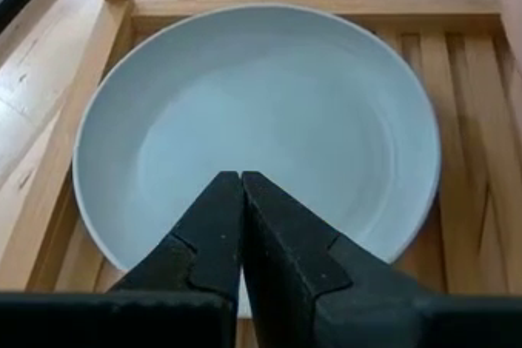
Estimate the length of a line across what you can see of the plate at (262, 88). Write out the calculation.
True size ≈ 19.8 cm
Edge pixels: (77, 140), (437, 129)
Apparent size = √((437 − 77)² + (140 − 129)²) = 360 px
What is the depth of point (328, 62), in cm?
31.7
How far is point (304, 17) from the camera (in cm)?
32.4
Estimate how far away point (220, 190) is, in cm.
9.2
